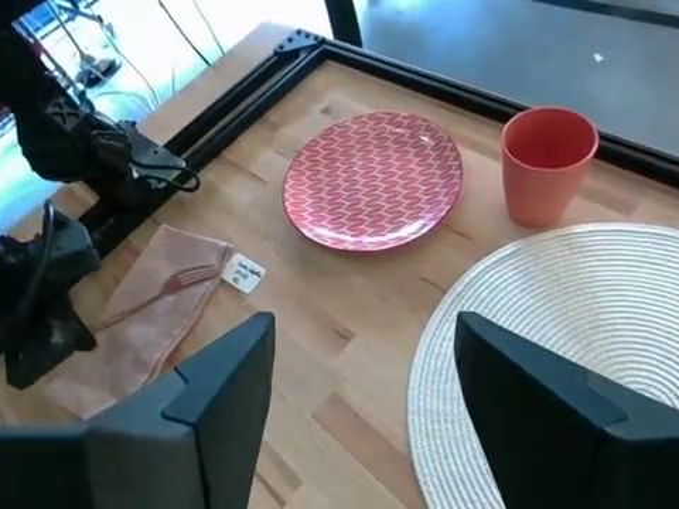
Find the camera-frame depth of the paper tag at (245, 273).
roughly 0.53 m

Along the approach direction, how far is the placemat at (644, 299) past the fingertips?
roughly 0.27 m

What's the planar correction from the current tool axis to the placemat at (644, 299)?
0.27 m right, then 0.12 m down

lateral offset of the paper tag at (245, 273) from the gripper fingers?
0.11 m left

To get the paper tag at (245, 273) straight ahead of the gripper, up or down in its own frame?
down

